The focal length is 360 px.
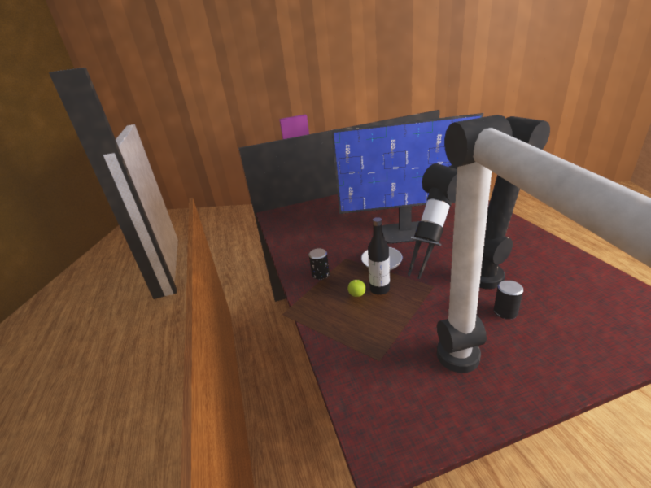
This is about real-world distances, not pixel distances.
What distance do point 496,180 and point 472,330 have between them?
521 millimetres

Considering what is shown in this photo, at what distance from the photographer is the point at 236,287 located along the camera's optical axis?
8.598 feet

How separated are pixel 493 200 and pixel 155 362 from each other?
1.972 m

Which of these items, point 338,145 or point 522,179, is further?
point 338,145

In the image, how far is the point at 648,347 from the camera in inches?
40.26

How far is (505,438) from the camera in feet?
2.790

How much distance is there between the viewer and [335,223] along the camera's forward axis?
6.142ft

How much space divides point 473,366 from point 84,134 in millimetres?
2237

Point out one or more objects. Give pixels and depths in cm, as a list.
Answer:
- can (508,299): 112.9 cm
- monitor (389,168): 154.0 cm
- bottle (378,261): 126.5 cm

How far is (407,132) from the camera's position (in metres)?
1.461

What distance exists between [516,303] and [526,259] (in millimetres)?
382

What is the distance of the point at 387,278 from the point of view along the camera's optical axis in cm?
131.9

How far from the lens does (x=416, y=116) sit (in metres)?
2.113

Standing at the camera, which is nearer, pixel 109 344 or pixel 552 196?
pixel 552 196

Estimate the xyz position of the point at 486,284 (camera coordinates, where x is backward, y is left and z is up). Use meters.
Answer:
(-1.295, -0.583, -0.146)

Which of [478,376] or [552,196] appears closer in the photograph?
[552,196]

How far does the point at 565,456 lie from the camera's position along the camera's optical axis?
142.0 cm

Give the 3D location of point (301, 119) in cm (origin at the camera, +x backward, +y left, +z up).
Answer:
(-272.8, 18.4, 94.9)
